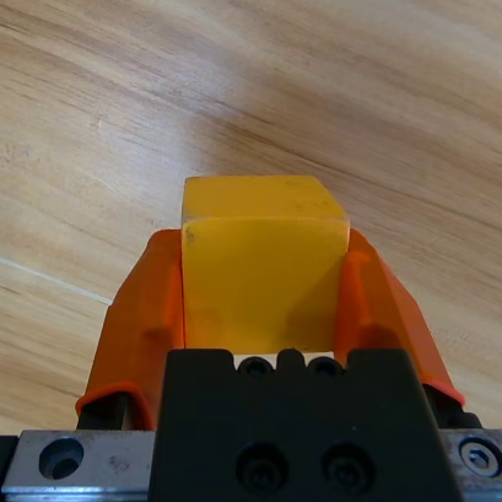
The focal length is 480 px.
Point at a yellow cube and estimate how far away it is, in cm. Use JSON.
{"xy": [264, 238], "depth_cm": 12.1}
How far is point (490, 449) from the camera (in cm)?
7.7
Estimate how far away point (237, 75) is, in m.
0.182
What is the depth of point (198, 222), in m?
0.118
